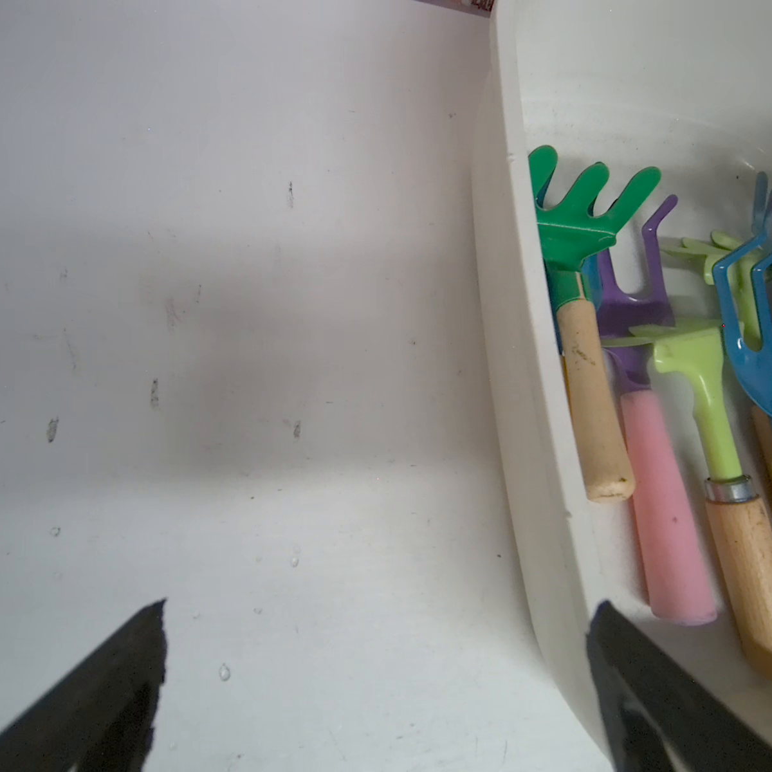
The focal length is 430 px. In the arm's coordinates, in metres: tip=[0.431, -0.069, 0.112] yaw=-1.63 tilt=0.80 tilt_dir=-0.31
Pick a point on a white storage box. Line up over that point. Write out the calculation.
White storage box: pixel (713, 89)
Going straight down, the gripper lands at: (323, 573)
Offset right in the image ~ 0.235 m
Offset up in the image ~ 0.263 m
Image right, in the arm's axes = (cos(yaw), sin(yaw)) = (cos(-1.63), sin(-1.63)) = (-0.059, -0.998)
Image up, in the arm's axes = (-sin(yaw), cos(yaw)) = (0.998, -0.059)
Move = offset right * image right + offset up * image up = 0.235 * (-0.059, -0.998) + 0.263 * (0.998, -0.059) = (0.249, -0.250) m
New position = tip + move = (0.431, -0.069) + (0.249, -0.250) = (0.680, -0.319) m
Distance to move = sqrt(0.249**2 + (-0.250)**2) = 0.353 m
Lined up to begin with (within 0.02 m)? 0.353 >= 0.02, so no
